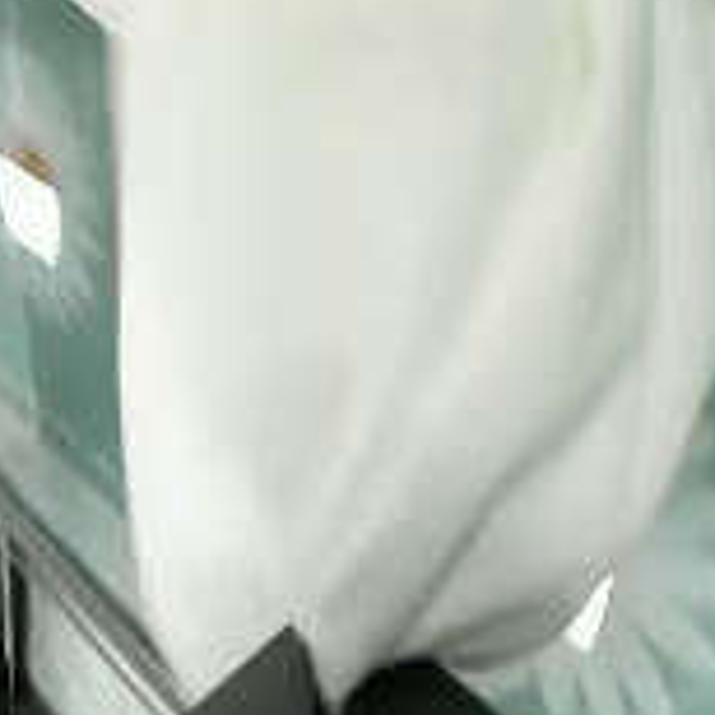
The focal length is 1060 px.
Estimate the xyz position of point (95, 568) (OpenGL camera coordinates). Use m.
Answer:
(-0.138, -0.111, -0.550)

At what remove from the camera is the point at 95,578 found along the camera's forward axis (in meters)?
0.55

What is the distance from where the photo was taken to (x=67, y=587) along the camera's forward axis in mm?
587

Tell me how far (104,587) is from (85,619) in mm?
43

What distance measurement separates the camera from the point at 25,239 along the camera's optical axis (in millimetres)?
522

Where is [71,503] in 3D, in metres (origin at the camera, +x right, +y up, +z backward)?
(-0.151, -0.077, -0.554)

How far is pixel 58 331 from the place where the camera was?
52.0 cm

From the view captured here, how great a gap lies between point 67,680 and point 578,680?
0.40m

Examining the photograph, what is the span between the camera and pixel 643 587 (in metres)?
0.28

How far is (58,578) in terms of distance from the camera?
0.59 meters

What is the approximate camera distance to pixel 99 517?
1.745 ft

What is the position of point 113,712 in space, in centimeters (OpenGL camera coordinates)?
(-13.5, -19.7, -57.5)

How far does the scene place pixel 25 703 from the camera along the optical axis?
68.6 centimetres

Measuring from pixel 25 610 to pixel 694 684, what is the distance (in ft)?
1.57

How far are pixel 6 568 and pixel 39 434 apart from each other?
0.14 metres

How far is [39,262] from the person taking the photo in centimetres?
51.6

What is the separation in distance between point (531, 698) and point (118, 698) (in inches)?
12.45
